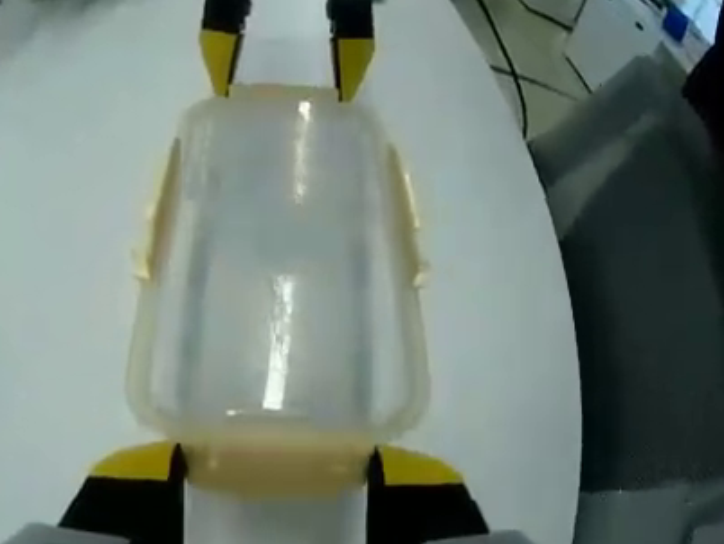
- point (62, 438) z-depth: 6.3 in
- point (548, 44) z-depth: 99.9 in
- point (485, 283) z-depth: 10.6 in
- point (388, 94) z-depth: 13.4 in
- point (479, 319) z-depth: 10.0 in
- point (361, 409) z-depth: 7.2 in
